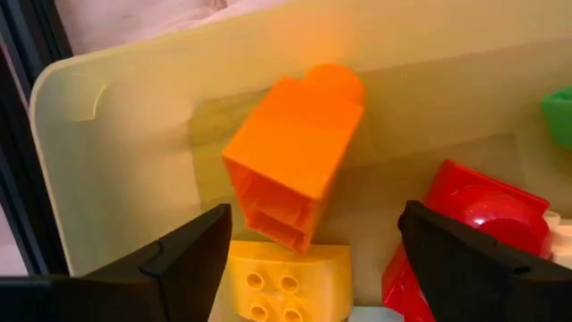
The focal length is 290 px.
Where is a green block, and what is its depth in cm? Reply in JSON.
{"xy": [557, 102], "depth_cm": 10.0}
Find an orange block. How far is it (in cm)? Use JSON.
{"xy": [282, 153], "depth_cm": 8.7}
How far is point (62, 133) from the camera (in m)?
0.104
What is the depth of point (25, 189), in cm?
18.2
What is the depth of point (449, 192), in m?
0.108
